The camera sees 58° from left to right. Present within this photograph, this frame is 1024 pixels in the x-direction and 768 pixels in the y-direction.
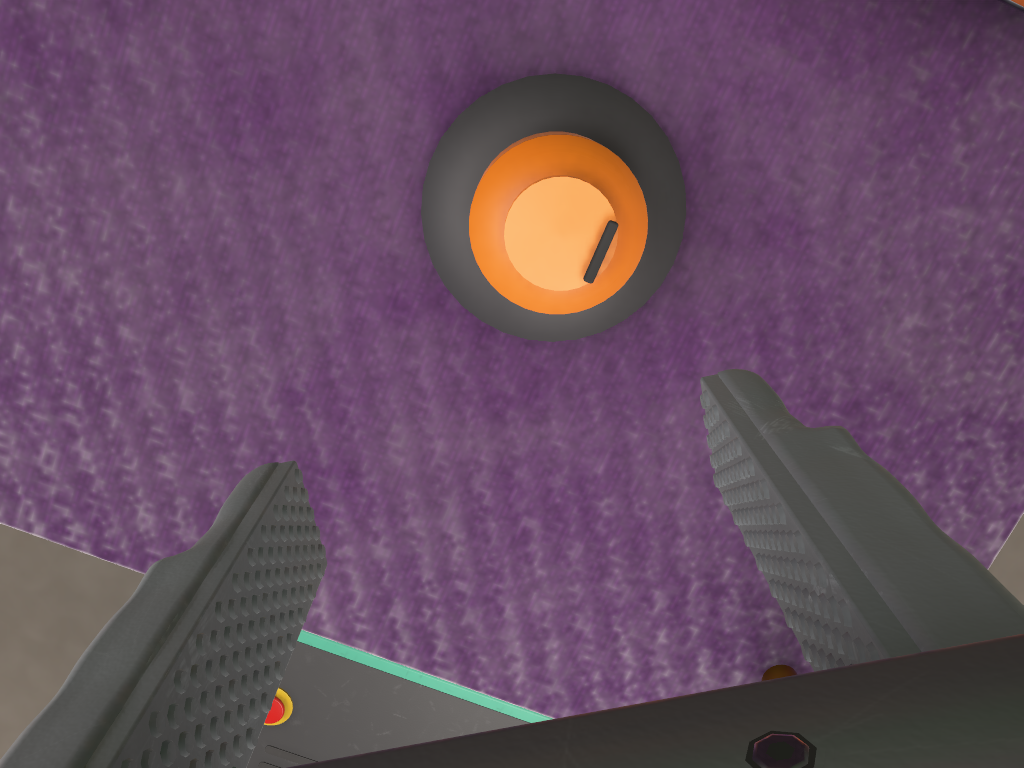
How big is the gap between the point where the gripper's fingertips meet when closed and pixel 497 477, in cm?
14.6

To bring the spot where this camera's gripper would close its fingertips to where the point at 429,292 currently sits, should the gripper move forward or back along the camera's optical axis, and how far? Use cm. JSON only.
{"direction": "forward", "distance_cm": 12.6}

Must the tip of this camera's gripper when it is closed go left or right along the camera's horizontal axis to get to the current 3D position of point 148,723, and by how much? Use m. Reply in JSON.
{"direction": "left", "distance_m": 0.042}

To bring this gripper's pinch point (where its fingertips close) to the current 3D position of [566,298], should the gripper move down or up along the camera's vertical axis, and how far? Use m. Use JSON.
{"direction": "up", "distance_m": 0.043}

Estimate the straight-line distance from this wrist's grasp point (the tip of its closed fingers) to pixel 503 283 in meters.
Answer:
0.096

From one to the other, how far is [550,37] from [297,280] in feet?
0.371

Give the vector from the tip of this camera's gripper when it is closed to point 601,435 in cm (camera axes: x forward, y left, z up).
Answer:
(14.1, -3.2, 0.0)

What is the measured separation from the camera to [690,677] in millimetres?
355

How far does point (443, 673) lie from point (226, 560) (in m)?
0.227

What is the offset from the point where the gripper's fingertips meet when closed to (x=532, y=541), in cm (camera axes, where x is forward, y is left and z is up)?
(15.3, -0.8, -4.0)

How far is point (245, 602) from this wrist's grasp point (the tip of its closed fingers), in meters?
0.061

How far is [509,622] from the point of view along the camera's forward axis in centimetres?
34.8

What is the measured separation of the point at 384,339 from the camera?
31.5 centimetres

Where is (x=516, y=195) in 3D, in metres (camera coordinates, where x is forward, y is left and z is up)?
(0.257, -0.001, 0.052)

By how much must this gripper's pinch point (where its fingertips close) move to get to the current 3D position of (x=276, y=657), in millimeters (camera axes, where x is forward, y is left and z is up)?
(-33, 38, -27)

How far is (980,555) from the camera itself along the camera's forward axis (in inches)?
13.35

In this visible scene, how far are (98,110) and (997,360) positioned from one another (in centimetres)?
30.8

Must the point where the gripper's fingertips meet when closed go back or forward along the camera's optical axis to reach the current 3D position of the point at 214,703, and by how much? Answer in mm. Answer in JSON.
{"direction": "back", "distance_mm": 58}

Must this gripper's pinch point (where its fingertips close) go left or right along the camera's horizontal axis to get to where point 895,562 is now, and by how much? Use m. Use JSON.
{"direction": "right", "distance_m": 0.043}

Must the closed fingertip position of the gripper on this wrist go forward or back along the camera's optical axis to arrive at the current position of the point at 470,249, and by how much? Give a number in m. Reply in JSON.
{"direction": "forward", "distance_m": 0.109}
